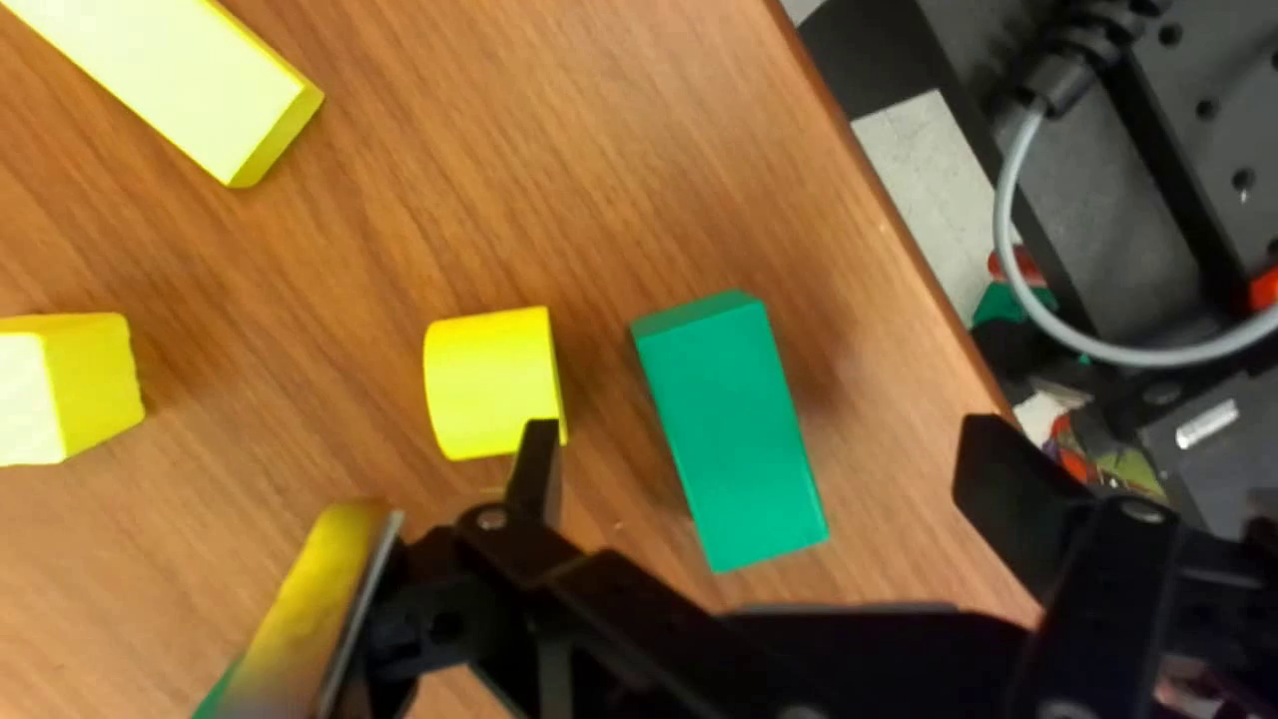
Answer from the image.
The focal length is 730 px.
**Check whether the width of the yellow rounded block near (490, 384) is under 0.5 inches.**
no

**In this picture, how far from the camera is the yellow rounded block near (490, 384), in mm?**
It's about 180 millimetres away.

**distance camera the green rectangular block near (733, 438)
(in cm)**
About 17.6 centimetres.

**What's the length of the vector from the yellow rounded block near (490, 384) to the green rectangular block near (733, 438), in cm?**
roughly 6.1 centimetres

